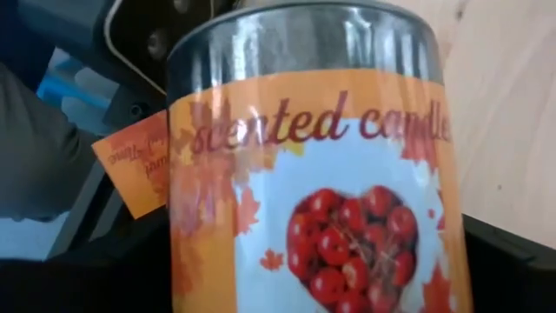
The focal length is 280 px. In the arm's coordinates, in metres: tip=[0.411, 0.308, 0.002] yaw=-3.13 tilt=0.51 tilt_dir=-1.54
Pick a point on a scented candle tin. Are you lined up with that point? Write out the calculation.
Scented candle tin: pixel (313, 165)
Where the gripper would land: (304, 202)
Error right in the image ≈ -0.002 m
Error up in the image ≈ 0.008 m
Image right, in the arm's axes = (cos(yaw), sin(yaw)) = (cos(-3.13), sin(-3.13)) = (-1.000, -0.012)
Image up, in the arm's axes = (-sin(yaw), cos(yaw)) = (0.012, -1.000)
Move = error right × image right + error up × image up = -0.002 × (-1.000, -0.012) + 0.008 × (0.012, -1.000) = (0.002, -0.008) m
New position = tip + move = (0.411, 0.308) + (0.002, -0.008) = (0.413, 0.300) m
Length of the move = √(0.002² + (-0.008)²) = 0.008 m
Lined up (within 0.02 m)? 0.008 < 0.02, so yes
